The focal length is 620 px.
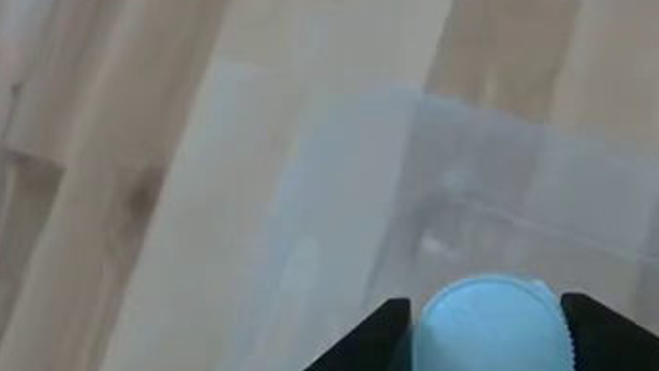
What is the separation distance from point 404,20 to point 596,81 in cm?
7.6

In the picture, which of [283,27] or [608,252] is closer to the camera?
[608,252]

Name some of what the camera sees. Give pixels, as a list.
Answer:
- clear bin [577, 210]

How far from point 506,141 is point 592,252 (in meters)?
0.05

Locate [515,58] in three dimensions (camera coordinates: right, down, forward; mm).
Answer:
(69, -47, 226)

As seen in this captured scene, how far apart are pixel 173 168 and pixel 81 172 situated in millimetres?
40

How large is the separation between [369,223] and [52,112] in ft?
0.47

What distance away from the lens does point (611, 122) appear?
0.21 metres

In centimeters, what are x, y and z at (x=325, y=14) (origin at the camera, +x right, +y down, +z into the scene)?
(0.0, -6.7, 25.1)

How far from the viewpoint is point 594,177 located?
209 mm

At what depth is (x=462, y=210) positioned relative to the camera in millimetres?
220

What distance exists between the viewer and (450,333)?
9.2cm

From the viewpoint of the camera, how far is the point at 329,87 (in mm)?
245

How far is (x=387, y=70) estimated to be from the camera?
0.24m

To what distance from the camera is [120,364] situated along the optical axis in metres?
0.25

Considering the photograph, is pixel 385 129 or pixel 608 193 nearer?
pixel 608 193

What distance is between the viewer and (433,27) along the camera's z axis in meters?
0.24

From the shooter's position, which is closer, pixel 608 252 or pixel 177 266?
pixel 608 252
